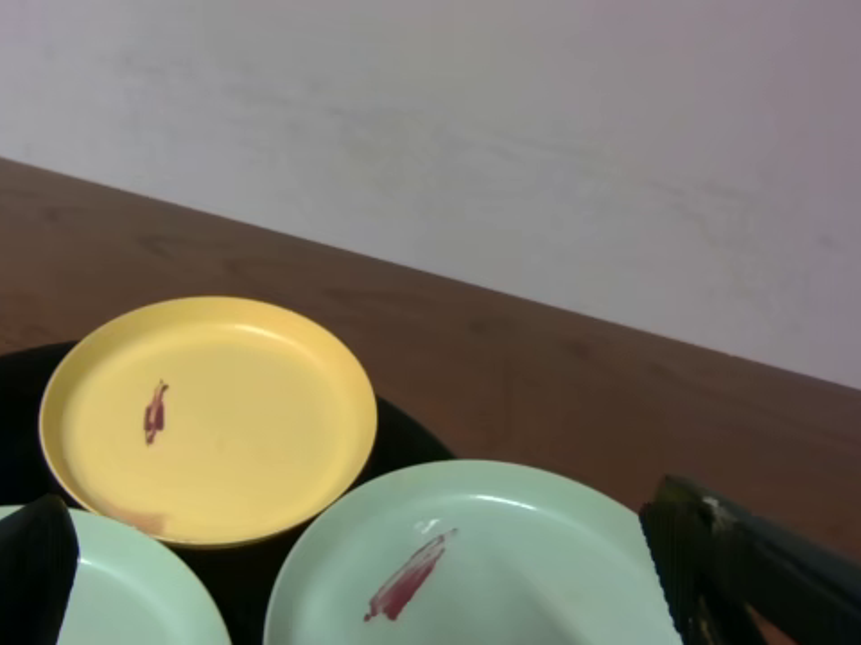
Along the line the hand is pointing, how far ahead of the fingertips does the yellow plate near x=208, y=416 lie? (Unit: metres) 0.22 m from the fingertips.
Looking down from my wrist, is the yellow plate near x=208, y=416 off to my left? Yes
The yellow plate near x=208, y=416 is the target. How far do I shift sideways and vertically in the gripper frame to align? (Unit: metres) It's 0.08 m left and 0.12 m down.
